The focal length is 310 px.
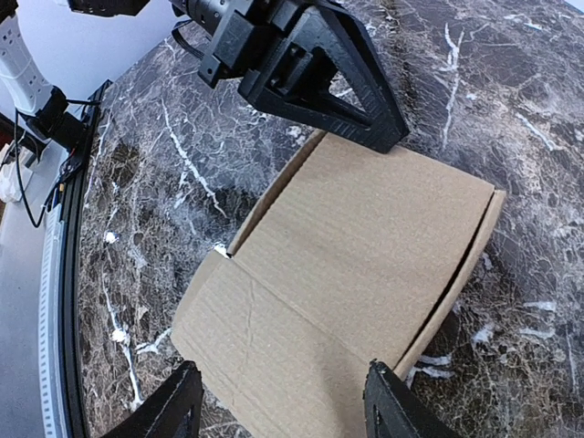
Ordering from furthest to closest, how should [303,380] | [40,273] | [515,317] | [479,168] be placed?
[40,273], [479,168], [515,317], [303,380]

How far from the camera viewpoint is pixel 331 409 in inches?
4.51

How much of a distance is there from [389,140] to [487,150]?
10.3 centimetres

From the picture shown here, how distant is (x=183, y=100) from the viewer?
397 mm

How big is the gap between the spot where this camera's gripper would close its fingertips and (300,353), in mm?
38

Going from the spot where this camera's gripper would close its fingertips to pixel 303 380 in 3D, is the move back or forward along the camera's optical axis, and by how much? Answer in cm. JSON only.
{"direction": "forward", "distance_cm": 3.1}

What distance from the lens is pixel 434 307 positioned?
0.115 metres

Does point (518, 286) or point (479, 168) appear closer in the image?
point (518, 286)

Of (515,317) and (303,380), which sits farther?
(515,317)

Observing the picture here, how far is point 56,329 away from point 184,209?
26.8 centimetres

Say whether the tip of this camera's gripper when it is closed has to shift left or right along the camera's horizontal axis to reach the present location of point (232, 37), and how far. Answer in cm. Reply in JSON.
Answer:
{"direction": "left", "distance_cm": 2.5}

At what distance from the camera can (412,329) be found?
0.115 m

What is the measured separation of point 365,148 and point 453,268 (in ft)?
0.257

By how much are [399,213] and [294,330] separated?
0.239ft

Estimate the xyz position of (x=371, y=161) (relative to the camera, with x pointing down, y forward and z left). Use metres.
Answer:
(-0.030, 0.156, -0.046)

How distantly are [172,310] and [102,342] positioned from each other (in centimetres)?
11.4

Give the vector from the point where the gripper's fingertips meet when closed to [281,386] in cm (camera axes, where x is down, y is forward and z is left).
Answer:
(2.3, 3.3, 0.1)

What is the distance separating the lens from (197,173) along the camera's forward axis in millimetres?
314

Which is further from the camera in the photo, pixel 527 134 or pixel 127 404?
pixel 127 404

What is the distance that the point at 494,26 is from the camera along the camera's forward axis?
0.745 ft

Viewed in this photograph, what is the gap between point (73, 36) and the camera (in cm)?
52.0

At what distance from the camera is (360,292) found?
0.131 m

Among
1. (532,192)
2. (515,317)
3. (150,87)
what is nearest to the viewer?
(515,317)

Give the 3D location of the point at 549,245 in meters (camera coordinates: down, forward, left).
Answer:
(0.017, 0.148, -0.169)

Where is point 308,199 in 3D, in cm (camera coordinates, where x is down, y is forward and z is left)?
(-1.1, 16.3, -1.3)

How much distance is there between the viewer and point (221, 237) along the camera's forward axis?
26.5 centimetres

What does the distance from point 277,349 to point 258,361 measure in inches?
0.46
